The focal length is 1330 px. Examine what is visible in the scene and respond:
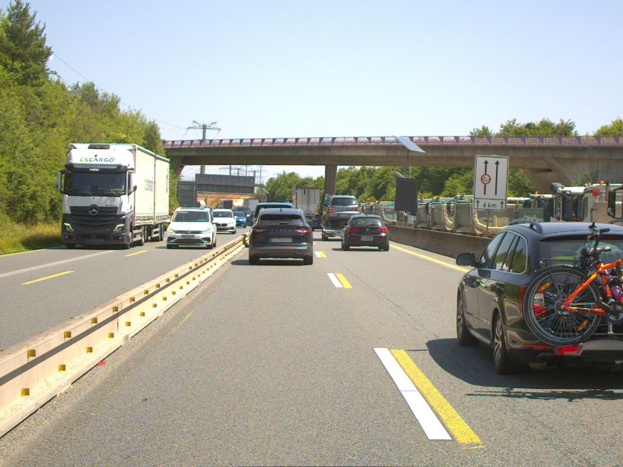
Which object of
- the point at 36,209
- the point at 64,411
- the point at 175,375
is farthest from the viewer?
the point at 36,209

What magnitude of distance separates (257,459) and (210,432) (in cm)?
111

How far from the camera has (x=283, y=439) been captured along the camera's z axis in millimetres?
8891

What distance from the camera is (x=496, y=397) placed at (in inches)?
435

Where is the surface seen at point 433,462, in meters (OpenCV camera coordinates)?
(0.75, 1.39, 8.15)

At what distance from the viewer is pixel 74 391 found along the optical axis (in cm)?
1093

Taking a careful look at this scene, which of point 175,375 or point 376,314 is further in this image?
point 376,314

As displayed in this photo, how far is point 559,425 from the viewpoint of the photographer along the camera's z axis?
986 cm

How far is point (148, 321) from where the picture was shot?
16.7 metres

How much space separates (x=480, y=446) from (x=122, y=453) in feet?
7.59

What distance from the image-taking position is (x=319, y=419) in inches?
385

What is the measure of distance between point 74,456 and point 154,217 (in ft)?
153

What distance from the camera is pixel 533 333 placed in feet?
36.6

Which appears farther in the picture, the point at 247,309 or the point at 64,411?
the point at 247,309

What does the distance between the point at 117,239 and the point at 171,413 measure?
133 feet

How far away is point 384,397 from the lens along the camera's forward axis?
36.0 ft

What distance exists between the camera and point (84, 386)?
11.4m

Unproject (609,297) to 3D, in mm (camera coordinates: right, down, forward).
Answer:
(2394, 506, 10692)

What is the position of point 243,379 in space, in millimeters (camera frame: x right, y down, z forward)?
(-621, 1313, 12114)

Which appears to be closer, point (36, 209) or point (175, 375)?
point (175, 375)

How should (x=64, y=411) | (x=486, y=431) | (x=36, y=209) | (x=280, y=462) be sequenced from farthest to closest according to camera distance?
(x=36, y=209)
(x=64, y=411)
(x=486, y=431)
(x=280, y=462)

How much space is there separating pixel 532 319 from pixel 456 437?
2270 millimetres

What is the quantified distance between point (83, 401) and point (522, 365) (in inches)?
150
